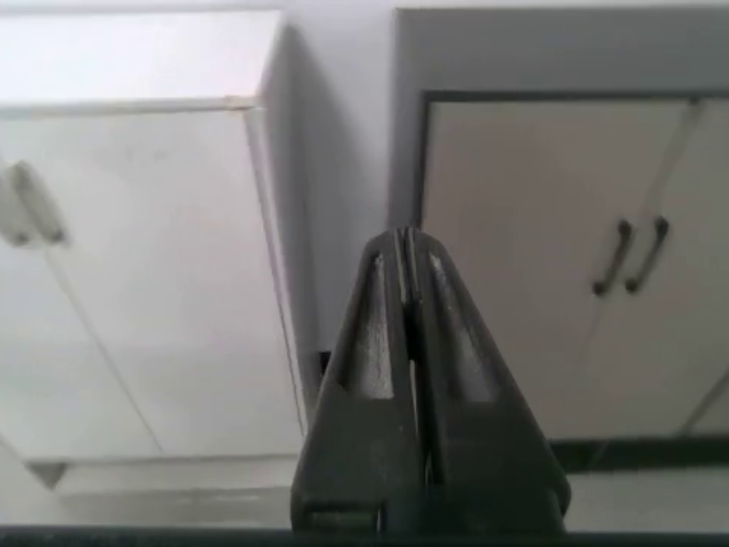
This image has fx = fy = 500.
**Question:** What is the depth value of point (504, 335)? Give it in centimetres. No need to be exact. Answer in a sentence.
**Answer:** The picture puts point (504, 335) at a depth of 84cm.

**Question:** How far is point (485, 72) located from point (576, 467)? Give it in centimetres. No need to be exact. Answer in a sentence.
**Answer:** Going straight from point (485, 72) to point (576, 467) covers 97cm.

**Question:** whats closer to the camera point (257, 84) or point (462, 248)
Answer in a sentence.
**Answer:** Out of point (257, 84) and point (462, 248), closest to the camera is point (257, 84).

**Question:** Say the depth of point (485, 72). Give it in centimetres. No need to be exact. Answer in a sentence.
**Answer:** The z-distance from the camera to point (485, 72) is 53cm.

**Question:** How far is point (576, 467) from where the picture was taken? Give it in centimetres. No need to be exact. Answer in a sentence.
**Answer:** The picture puts point (576, 467) at a depth of 115cm.

